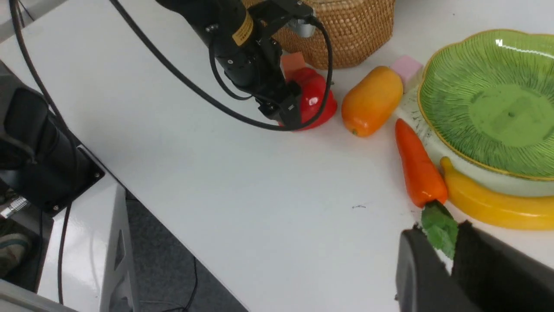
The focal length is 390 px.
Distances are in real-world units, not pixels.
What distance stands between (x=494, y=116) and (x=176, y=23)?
59.0 cm

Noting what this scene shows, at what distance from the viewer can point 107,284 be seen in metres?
0.529

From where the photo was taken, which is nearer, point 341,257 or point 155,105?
point 341,257

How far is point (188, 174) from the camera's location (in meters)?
0.566

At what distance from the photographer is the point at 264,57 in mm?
441

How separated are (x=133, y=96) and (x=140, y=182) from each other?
182 mm

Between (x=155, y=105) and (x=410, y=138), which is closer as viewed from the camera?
(x=410, y=138)

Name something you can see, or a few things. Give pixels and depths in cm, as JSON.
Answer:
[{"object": "carrot", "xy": [417, 169], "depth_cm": 47.0}]

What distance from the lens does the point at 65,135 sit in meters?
0.555

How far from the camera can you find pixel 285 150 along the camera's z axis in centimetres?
56.0

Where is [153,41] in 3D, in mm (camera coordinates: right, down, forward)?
(-251, -233, 755)

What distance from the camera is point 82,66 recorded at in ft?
2.456

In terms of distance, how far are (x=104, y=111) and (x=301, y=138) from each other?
351 millimetres

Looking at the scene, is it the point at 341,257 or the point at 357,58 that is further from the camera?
the point at 357,58

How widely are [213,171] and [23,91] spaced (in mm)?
255

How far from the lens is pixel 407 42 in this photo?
641 millimetres

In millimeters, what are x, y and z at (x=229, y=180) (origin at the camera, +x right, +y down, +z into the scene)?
(-78, 25, 548)

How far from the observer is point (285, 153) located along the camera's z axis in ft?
1.829
